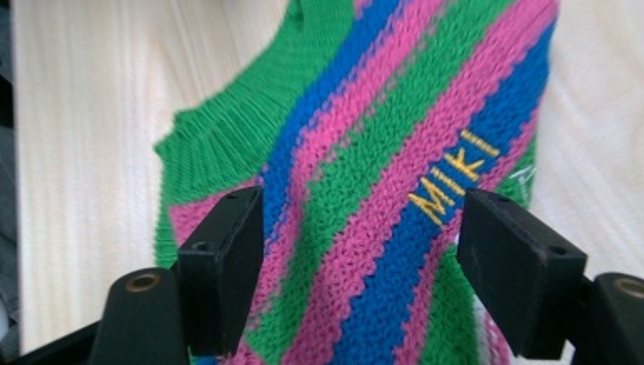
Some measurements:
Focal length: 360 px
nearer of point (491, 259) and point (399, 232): point (491, 259)
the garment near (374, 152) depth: 12.7 cm
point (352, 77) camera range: 13.6 cm
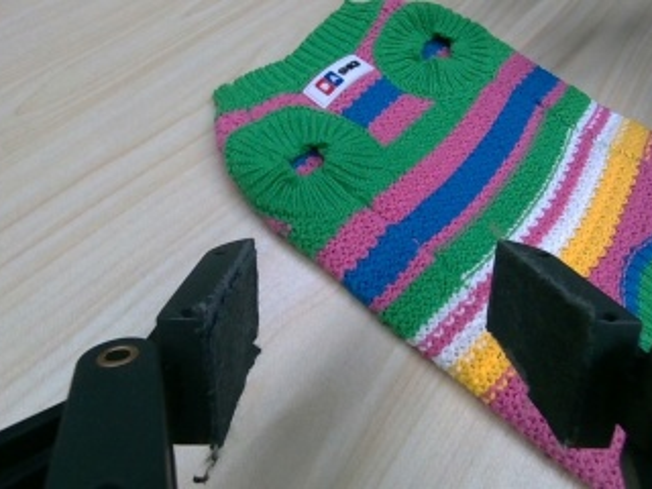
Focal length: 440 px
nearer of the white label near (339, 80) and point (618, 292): point (618, 292)
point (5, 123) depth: 19.5 cm
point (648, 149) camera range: 20.0 cm
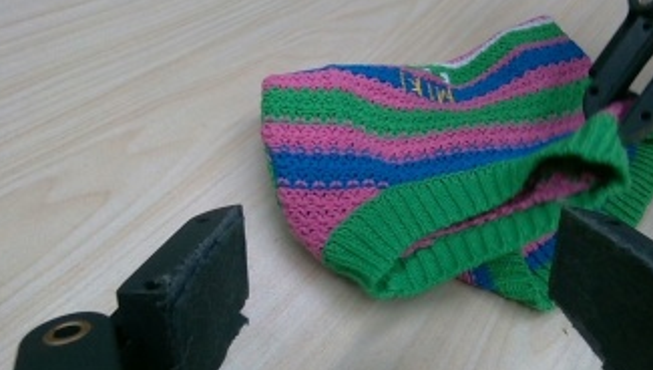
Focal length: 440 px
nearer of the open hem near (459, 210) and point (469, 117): the open hem near (459, 210)
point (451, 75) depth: 22.5 cm
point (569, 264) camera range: 8.8 cm
